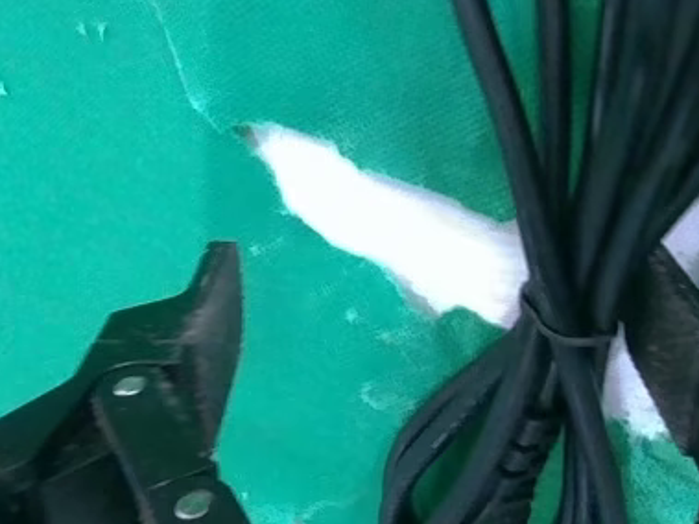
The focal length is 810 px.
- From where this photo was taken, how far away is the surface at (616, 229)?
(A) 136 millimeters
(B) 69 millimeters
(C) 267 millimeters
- A
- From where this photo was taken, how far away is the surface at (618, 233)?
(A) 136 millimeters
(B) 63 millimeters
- A
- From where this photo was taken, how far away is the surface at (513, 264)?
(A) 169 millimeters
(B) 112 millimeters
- A
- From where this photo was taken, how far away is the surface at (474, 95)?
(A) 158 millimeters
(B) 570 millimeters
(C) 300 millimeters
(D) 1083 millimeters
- A
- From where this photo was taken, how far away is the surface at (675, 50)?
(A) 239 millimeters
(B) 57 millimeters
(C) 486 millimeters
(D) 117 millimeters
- D
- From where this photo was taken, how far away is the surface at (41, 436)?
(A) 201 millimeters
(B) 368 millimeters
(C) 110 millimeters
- C
